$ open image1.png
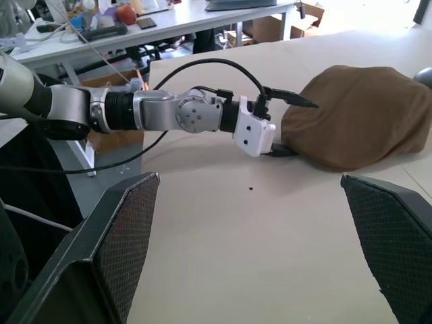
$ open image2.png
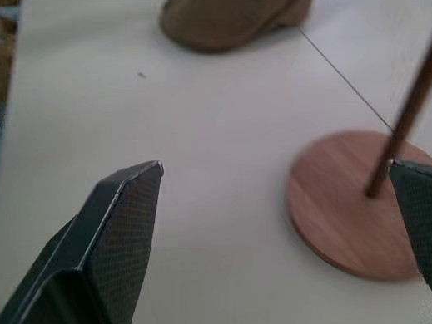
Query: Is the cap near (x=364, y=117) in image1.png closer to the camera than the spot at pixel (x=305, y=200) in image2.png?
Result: No.
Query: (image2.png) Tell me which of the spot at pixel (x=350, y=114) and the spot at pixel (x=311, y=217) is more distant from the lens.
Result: spot at pixel (x=350, y=114)
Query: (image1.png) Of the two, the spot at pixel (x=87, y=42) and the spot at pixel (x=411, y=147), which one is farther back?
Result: spot at pixel (x=87, y=42)
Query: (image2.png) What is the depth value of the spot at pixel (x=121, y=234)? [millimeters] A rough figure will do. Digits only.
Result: 70
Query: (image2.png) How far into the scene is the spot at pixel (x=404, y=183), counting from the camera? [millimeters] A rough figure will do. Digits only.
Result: 92
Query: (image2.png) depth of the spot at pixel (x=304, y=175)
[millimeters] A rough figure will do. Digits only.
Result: 288
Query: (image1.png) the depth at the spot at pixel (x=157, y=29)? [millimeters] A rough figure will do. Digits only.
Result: 1166
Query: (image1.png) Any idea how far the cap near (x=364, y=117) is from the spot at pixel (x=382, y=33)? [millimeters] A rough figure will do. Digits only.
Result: 578
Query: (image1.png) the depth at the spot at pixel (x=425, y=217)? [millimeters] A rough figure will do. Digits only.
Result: 65
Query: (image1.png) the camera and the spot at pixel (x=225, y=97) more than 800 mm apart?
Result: No.
